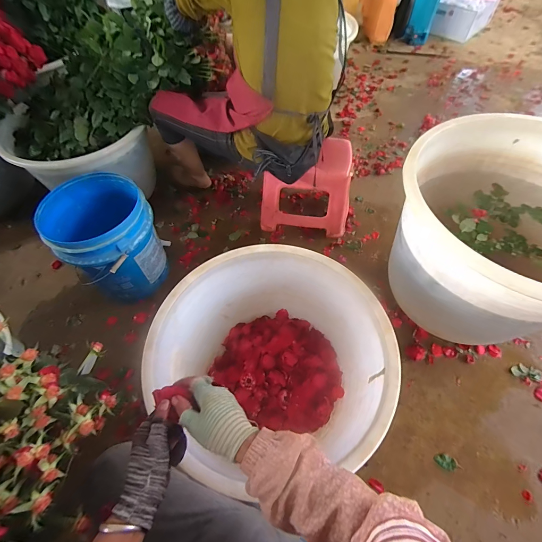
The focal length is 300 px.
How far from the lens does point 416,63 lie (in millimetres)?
2046

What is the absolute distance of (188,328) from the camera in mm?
790

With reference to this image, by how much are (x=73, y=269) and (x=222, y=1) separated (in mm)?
999

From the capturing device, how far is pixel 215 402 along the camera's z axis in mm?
404

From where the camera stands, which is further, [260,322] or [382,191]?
[382,191]

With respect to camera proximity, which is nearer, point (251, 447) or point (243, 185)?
point (251, 447)

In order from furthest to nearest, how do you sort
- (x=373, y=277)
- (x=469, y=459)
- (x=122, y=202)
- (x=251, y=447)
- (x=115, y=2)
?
1. (x=115, y=2)
2. (x=373, y=277)
3. (x=122, y=202)
4. (x=469, y=459)
5. (x=251, y=447)

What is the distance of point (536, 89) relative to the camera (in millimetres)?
1824

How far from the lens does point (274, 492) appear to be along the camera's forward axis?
1.118 ft

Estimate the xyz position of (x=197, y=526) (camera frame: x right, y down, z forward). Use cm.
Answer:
(-10.8, 37.7, 44.8)

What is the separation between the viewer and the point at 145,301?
1.086 metres

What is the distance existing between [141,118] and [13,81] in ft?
1.257

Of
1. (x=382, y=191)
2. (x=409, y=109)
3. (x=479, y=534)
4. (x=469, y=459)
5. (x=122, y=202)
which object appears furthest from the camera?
(x=409, y=109)

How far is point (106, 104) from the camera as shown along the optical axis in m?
1.060

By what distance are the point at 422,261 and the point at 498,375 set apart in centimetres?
54.0

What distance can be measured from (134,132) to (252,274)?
73.6 cm

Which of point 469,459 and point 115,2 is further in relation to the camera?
point 115,2

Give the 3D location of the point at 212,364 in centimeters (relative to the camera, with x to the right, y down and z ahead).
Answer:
(-18.3, 29.0, 94.7)

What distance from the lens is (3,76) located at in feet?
3.067

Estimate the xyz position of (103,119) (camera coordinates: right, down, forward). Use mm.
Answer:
(-597, -538, 1082)

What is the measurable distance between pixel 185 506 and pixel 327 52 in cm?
107.8

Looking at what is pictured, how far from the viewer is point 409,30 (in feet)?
6.873

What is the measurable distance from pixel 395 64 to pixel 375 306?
208.2cm
